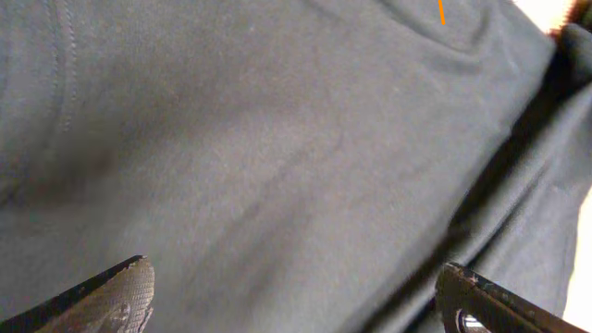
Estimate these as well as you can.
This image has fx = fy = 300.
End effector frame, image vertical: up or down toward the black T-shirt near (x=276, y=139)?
up
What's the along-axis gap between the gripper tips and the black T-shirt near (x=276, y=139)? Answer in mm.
89
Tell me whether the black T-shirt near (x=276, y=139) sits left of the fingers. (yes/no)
yes
